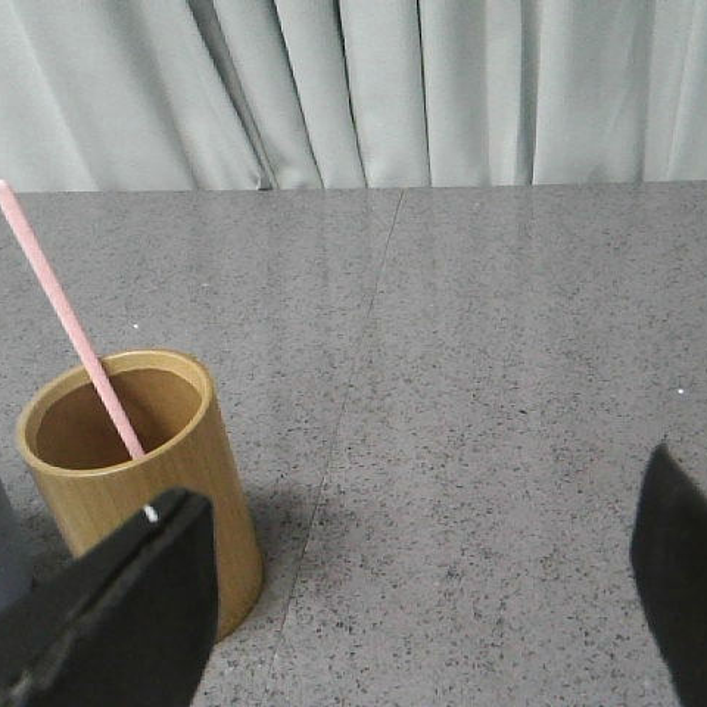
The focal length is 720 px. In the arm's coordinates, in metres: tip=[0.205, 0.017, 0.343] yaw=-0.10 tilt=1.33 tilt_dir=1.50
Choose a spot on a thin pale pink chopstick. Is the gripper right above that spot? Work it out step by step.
Thin pale pink chopstick: at (74, 326)
Spot straight below the gripper: below the image
Error right in the image ~ -0.161 m
Error up in the image ~ 0.194 m
Image right, in the arm's axes = (cos(yaw), sin(yaw)) = (cos(-0.10), sin(-0.10)) = (0.995, -0.100)
Image up, in the arm's axes = (-sin(yaw), cos(yaw)) = (0.100, 0.995)
Move = error right * image right + error up * image up = -0.161 * (0.995, -0.100) + 0.194 * (0.100, 0.995) = (-0.141, 0.209) m
Goal = tip + move = (0.205, 0.017) + (-0.141, 0.209) = (0.064, 0.226) m
Distance to move = sqrt((-0.141)**2 + 0.209**2) = 0.252 m
Lined up (within 0.02 m)? 0.252 >= 0.02, so no
